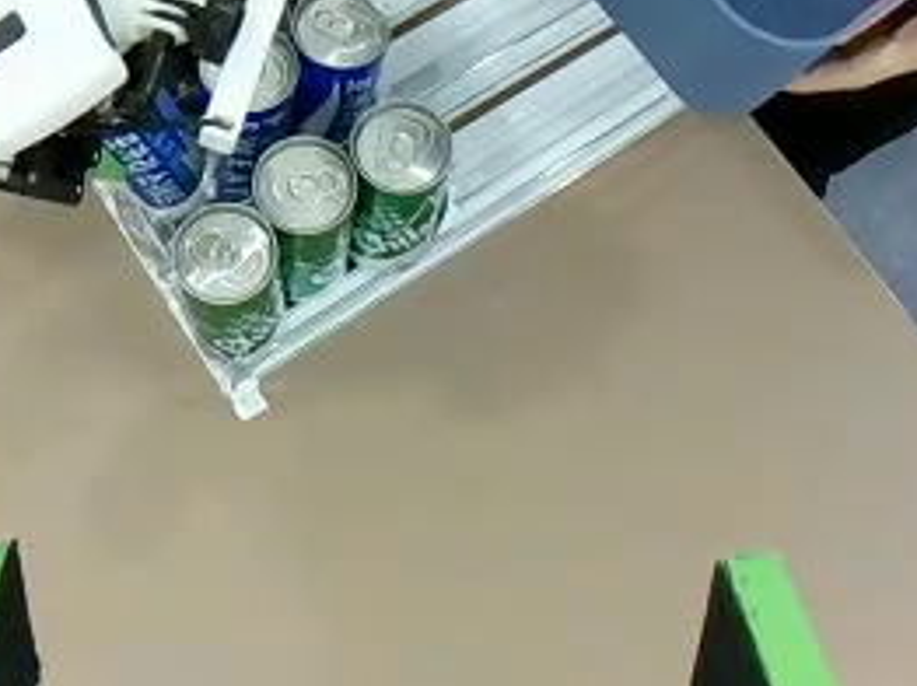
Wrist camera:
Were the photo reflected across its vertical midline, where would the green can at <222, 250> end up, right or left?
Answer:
right
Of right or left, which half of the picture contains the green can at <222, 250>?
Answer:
left
